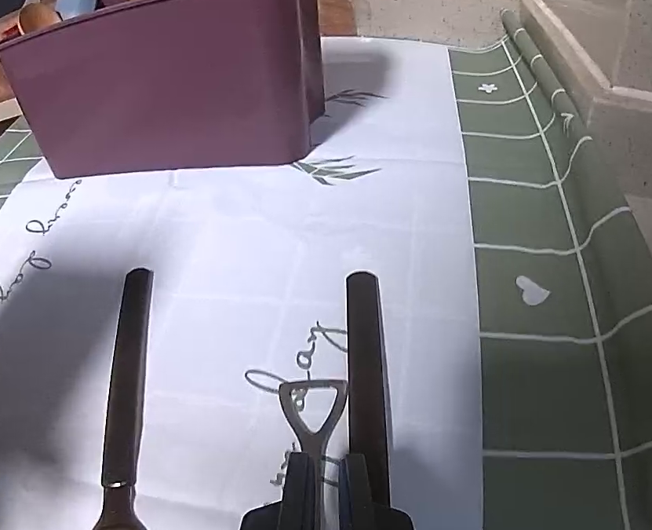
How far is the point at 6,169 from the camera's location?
32.0 cm

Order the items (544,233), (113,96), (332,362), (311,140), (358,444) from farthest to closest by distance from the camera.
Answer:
(311,140), (113,96), (544,233), (332,362), (358,444)

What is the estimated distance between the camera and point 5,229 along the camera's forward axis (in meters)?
0.265

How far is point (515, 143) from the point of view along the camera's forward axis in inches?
10.23

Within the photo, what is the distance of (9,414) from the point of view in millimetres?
168

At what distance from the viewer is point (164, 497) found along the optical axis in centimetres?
14.0

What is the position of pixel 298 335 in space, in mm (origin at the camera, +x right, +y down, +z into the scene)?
(-10, 27, 183)

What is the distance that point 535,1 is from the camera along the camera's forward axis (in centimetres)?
32.2

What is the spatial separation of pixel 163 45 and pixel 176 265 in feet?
0.368

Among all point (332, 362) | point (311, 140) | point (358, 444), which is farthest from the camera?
point (311, 140)

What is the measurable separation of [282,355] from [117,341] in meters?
0.073

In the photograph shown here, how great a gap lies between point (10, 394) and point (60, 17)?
0.238m

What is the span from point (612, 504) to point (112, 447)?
17.4 centimetres

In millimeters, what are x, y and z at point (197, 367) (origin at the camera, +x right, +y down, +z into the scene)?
(-49, 38, 177)

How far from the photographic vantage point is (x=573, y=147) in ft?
0.706

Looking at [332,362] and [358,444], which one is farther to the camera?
[332,362]

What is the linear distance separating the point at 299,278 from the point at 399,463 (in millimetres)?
90

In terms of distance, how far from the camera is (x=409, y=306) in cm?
18.7

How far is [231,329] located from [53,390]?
82 millimetres

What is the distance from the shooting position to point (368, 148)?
267 mm

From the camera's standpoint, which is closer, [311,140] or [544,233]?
[544,233]

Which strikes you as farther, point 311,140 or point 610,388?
point 311,140

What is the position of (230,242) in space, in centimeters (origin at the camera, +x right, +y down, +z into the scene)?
(-4.5, -1.1, 22.4)
